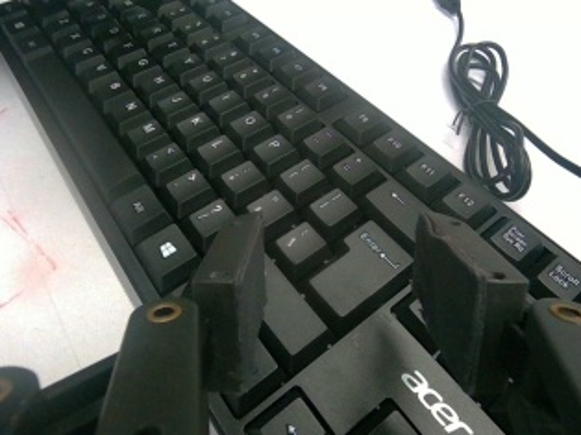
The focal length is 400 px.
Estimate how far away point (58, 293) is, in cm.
15.1
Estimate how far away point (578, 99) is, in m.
0.23
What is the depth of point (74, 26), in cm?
22.5
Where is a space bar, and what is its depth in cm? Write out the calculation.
Position in the image: (115, 176)
Opposite edges: (65, 135), (98, 115)
Size in the image = sqrt((98 - 65)^2 + (135 - 115)^2) = 39 px
Physical size: about 1.7 cm
Distance from the camera = focal length * physical size / size in the image = 400 * 1.7 / 39 = 17.4 cm
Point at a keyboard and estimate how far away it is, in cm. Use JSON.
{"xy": [206, 128], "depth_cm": 17.4}
